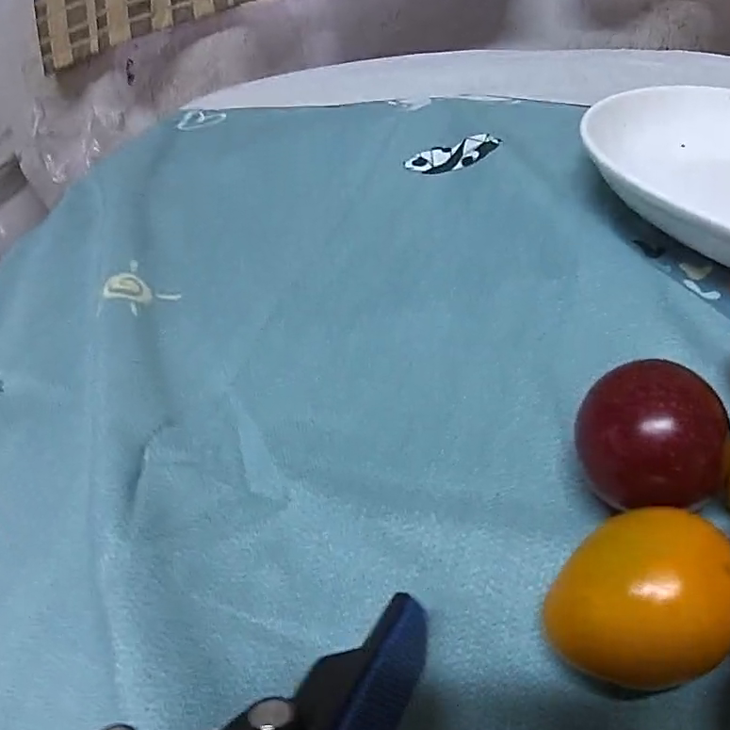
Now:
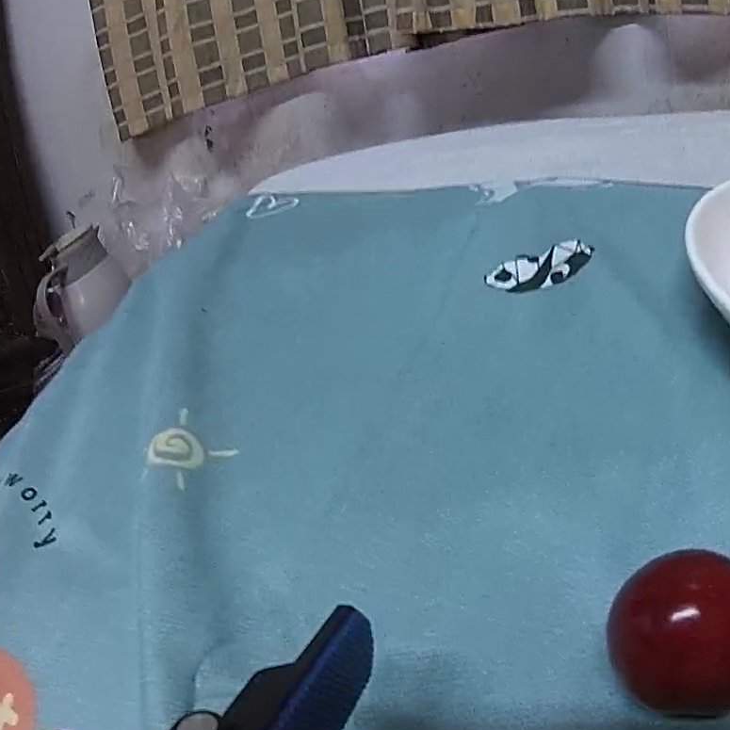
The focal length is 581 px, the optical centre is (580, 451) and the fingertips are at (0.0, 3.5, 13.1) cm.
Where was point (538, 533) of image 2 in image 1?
[445, 334]
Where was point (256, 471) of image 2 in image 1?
[196, 308]
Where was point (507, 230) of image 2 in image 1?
[423, 128]
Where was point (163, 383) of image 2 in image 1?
[112, 246]
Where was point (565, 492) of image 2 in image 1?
[469, 306]
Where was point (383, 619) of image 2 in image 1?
[314, 398]
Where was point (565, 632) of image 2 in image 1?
[470, 399]
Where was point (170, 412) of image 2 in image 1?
[122, 264]
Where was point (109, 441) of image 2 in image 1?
[54, 304]
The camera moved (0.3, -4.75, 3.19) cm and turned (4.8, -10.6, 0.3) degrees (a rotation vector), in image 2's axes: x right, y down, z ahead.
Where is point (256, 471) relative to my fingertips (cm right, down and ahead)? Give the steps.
Match in image 1: (196, 308)
Lens distortion: too large to triangulate
Estimated depth ~ 19.0 cm
Right of the camera ~ -11.9 cm
Down from the camera ~ 0.8 cm
Offset = (right, down, depth) - fingertips = (-11.9, 0.8, 19.0) - (0.0, 3.5, 13.1) = (-11.9, -2.7, 5.9) cm
Would the fingertips close on that exact spot? no
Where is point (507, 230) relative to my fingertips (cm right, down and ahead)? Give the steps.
Match in image 1: (423, 128)
Lens distortion: too large to triangulate
Estimated depth ~ 30.3 cm
Right of the camera ~ -4.0 cm
Down from the camera ~ -12.2 cm
Offset = (right, down, depth) - fingertips = (-4.0, -12.2, 30.3) - (0.0, 3.5, 13.1) = (-4.0, -15.7, 17.2) cm
Would the fingertips close on that exact spot? no
